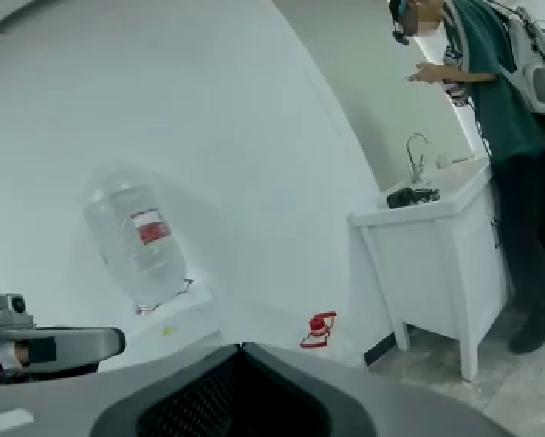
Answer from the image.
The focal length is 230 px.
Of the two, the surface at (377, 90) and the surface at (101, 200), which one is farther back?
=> The surface at (377, 90).
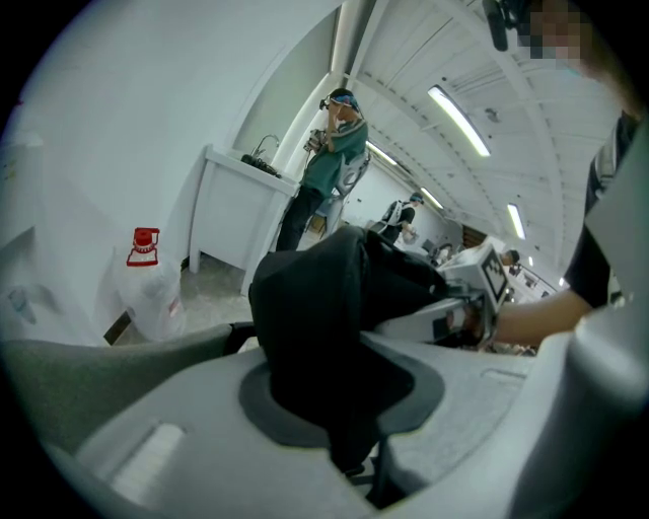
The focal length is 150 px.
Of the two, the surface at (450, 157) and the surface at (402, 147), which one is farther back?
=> The surface at (402, 147).
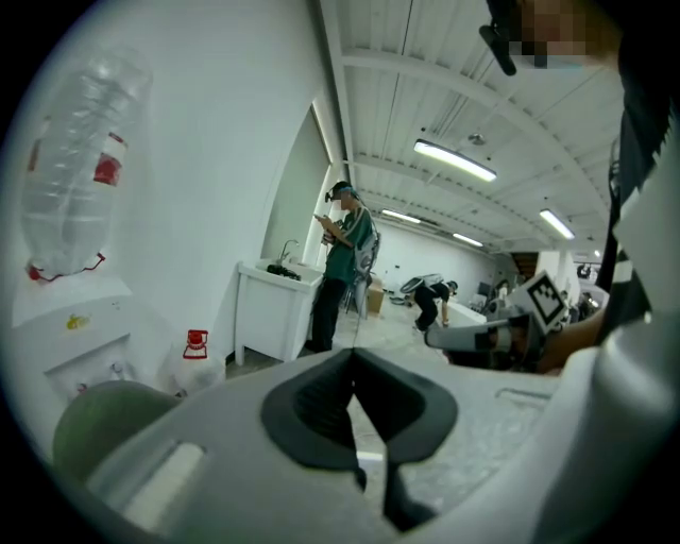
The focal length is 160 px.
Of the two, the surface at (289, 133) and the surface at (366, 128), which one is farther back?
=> The surface at (366, 128).
